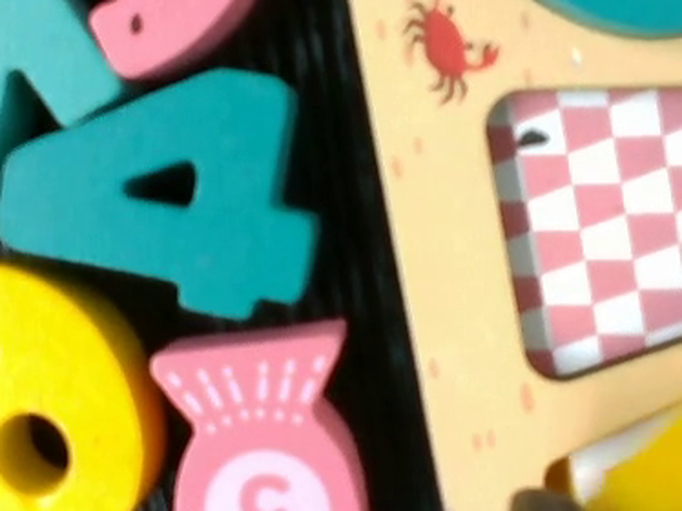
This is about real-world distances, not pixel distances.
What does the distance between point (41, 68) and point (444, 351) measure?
0.184 feet

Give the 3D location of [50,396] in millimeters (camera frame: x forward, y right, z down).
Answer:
(127, -34, 16)

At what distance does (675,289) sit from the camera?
0.13 m

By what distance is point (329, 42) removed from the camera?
0.13m

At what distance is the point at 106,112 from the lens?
123 millimetres

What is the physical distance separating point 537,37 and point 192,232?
0.04 m

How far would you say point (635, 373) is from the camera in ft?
0.42

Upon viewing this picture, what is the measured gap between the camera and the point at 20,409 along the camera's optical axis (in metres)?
0.13

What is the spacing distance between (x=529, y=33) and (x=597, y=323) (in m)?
0.03

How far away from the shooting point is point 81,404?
12.7cm

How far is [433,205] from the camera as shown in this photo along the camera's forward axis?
12.7cm

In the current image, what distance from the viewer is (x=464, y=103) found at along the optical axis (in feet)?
0.41

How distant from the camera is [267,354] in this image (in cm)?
12.5

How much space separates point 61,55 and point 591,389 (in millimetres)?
71

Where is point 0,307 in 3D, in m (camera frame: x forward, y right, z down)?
(0.126, -0.039, 0.006)

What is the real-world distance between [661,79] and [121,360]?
0.225ft

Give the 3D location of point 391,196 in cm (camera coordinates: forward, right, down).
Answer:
(12.8, 0.6, -0.7)
